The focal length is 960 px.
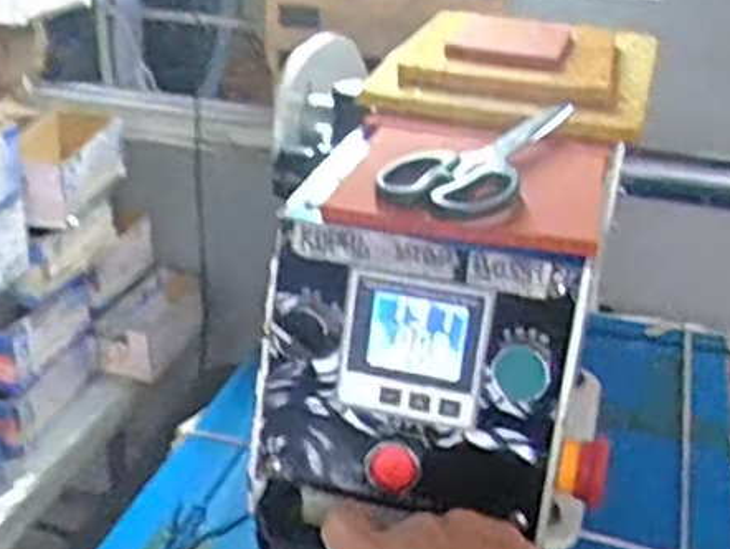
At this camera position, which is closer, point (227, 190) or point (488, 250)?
point (488, 250)

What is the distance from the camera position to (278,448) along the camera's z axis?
50.2 cm

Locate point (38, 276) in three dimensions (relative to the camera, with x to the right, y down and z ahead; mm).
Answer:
(-360, 3, 1079)

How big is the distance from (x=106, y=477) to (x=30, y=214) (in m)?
0.52

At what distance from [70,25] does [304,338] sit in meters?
1.08

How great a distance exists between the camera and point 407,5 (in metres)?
1.17

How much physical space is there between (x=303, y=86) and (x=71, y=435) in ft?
1.94

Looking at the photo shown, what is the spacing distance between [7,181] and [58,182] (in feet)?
0.34

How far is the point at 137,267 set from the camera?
131.0cm

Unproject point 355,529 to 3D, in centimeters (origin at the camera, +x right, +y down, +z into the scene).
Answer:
(-0.4, 11.7, 44.1)

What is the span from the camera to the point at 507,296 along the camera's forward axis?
45.6 cm

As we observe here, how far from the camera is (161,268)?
1377 millimetres

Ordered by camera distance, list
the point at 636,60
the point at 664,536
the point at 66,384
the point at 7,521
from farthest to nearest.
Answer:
the point at 66,384
the point at 7,521
the point at 636,60
the point at 664,536

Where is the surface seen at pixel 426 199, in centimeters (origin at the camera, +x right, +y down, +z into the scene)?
(3.0, -3.7, 47.0)

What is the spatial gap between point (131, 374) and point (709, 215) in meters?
0.75

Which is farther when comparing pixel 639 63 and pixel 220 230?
pixel 220 230

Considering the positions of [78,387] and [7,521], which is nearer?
[7,521]

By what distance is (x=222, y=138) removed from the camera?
130.5cm

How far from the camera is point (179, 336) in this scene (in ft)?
4.57

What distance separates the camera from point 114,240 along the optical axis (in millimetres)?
1230

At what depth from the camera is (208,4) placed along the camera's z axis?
1.76m

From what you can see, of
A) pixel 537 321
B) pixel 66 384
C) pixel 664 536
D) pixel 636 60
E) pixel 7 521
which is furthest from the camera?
pixel 66 384

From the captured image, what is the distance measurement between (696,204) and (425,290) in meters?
0.47
